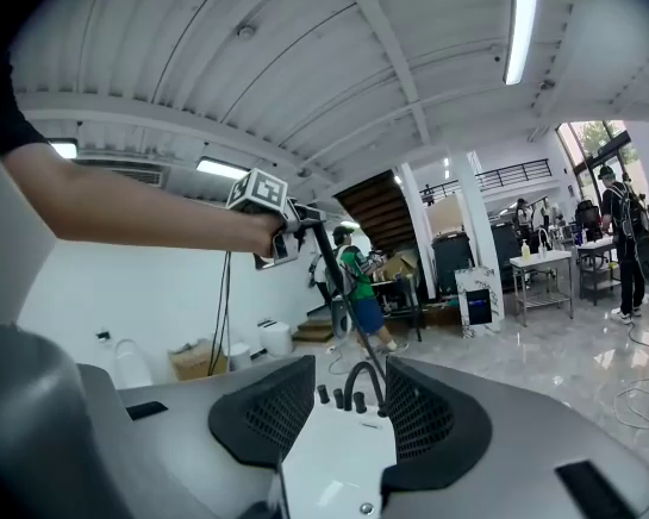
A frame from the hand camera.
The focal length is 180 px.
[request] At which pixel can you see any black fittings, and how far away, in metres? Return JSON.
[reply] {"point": [338, 396], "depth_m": 0.66}
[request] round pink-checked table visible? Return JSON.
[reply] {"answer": false}
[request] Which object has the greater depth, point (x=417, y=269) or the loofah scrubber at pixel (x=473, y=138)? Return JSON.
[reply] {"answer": null}
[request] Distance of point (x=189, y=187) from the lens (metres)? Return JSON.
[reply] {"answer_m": 2.46}
